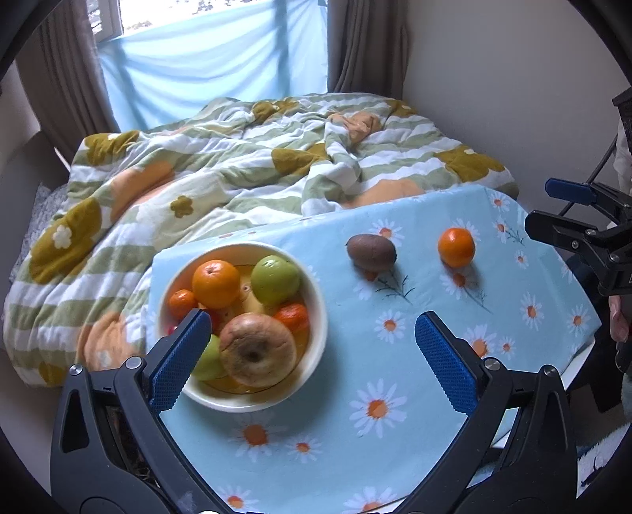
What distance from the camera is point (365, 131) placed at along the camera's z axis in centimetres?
85.3

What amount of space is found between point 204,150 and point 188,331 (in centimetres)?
82.5

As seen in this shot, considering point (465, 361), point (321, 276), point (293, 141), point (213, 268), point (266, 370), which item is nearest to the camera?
point (465, 361)

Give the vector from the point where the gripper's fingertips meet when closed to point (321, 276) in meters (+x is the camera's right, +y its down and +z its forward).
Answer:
(0.009, 0.010, 0.177)

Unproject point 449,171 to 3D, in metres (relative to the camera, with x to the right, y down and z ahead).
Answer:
(0.416, -0.218, 0.646)

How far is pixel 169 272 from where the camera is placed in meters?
0.309

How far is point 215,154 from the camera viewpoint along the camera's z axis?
0.746m

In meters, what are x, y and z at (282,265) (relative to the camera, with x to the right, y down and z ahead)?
(-0.034, 0.025, 0.253)

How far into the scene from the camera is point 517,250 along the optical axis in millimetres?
327

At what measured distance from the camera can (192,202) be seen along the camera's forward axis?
1.994ft

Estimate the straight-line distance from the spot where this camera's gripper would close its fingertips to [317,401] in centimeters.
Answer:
15.8

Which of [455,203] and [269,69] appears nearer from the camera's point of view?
[455,203]

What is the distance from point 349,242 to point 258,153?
52.0cm

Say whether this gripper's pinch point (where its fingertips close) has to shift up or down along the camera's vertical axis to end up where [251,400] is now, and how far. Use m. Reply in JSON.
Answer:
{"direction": "down", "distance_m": 0.119}

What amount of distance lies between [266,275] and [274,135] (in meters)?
0.778

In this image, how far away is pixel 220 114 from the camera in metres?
0.932

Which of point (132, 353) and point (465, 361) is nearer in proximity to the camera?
point (465, 361)

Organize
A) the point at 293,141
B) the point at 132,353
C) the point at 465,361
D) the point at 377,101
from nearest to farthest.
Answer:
1. the point at 465,361
2. the point at 132,353
3. the point at 293,141
4. the point at 377,101

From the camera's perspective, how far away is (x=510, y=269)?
12.00 inches

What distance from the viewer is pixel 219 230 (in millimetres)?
543

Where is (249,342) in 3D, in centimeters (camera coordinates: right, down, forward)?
(-5.4, 8.4, 18.7)

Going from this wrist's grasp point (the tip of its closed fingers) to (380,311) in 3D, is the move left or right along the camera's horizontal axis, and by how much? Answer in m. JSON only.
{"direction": "right", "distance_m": 0.079}

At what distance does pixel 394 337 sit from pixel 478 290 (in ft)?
0.501

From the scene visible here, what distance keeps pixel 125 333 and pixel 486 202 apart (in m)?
0.842

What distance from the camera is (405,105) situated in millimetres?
1046

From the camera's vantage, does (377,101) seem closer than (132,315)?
No

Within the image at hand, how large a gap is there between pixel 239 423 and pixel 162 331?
13.5 centimetres
